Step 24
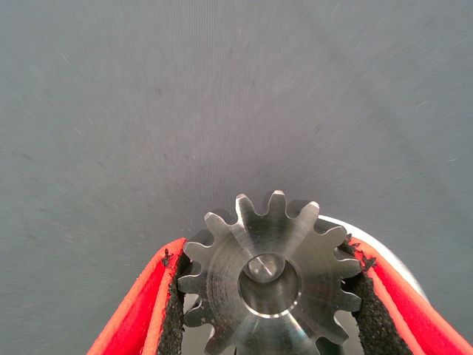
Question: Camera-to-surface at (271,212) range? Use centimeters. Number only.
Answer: 7.4

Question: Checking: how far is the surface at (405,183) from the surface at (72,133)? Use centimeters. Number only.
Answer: 16.2

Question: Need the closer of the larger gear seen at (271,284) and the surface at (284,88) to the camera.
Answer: larger gear seen at (271,284)

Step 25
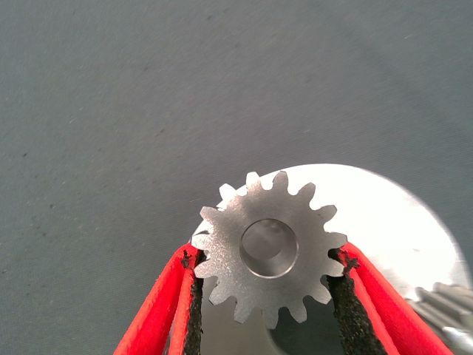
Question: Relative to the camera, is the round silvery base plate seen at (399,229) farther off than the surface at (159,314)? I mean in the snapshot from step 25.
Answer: yes

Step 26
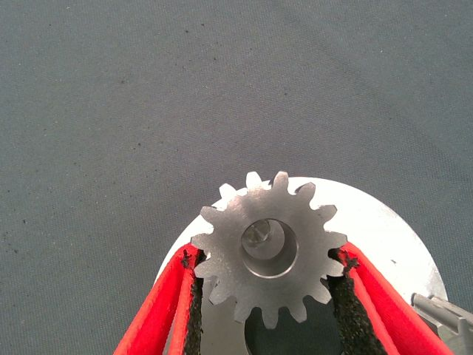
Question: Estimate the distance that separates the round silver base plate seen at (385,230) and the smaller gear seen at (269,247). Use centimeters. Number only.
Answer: 7.8

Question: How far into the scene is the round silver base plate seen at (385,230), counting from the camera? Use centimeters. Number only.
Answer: 13.2

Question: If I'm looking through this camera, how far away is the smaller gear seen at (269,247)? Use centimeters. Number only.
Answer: 8.2

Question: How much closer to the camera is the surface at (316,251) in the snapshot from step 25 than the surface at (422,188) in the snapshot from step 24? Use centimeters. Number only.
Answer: 6.0

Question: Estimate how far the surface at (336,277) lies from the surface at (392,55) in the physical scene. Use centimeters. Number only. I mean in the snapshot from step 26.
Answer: 12.4

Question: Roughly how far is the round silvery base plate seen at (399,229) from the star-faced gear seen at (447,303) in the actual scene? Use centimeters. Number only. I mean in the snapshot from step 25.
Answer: 3.4

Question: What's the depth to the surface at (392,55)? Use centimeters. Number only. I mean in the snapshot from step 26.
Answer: 14.5

